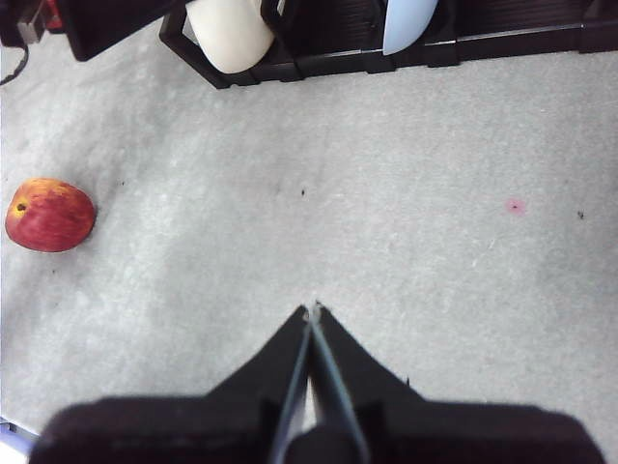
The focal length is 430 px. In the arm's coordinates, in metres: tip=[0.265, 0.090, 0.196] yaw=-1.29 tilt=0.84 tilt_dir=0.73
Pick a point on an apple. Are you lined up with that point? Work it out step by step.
Apple: at (48, 216)
Where the gripper would land if lowered straight down: (440, 372)
Error right in the image ≈ -0.334 m
Error up in the image ≈ 0.139 m
Image right, in the arm's axes = (cos(yaw), sin(yaw)) = (cos(-1.29), sin(-1.29)) = (0.277, -0.961)
Image up, in the arm's axes = (-sin(yaw), cos(yaw)) = (0.961, 0.277)
Move = error right × image right + error up × image up = -0.334 × (0.277, -0.961) + 0.139 × (0.961, 0.277) = (0.041, 0.359) m
Goal = tip + move = (0.265, 0.090) + (0.041, 0.359) = (0.306, 0.449) m
Length of the move = √(0.041² + 0.359²) = 0.361 m
Lined up (within 0.02 m)? 0.361 ≥ 0.02, so no
